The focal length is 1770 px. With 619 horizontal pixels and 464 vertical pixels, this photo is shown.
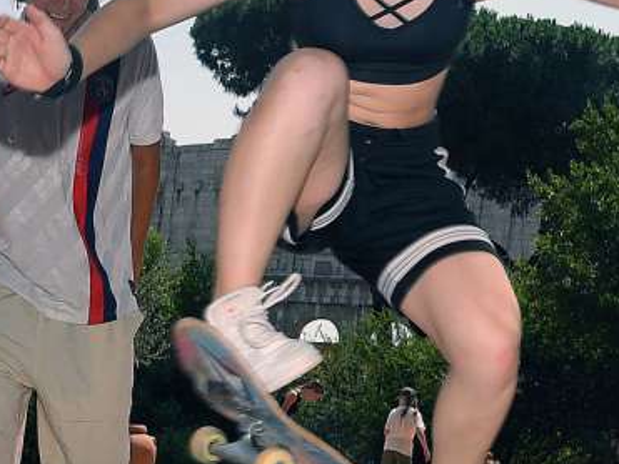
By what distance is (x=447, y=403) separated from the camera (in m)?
5.27

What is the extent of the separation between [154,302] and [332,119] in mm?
22537

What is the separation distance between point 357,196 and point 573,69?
18.7 m

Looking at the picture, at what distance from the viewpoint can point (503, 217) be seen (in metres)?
38.9

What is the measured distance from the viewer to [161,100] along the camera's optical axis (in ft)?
17.5

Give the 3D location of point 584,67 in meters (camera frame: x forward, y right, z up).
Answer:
(24.52, 3.84, 2.29)

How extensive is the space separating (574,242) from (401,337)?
830cm

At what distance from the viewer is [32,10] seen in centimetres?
459

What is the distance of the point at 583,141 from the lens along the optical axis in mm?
28945

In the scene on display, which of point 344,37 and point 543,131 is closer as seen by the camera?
point 344,37

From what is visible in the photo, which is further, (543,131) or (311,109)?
(543,131)

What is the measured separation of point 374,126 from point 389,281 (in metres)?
0.47

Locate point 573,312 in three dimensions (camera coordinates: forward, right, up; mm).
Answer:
(29637, 4442, -1364)

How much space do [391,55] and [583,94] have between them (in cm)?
2181

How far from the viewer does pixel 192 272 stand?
33811 millimetres

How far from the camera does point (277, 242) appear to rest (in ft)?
17.0

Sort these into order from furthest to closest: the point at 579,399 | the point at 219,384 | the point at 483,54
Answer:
1. the point at 579,399
2. the point at 483,54
3. the point at 219,384

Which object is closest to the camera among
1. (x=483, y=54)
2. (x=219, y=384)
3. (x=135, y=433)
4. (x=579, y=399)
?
(x=219, y=384)

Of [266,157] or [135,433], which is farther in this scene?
[135,433]

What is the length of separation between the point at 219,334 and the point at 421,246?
0.76m

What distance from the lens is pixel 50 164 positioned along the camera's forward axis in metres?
5.14

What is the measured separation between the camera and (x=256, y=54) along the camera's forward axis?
14.4 meters

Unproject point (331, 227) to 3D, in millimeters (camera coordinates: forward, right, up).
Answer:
(5275, 65, 13)
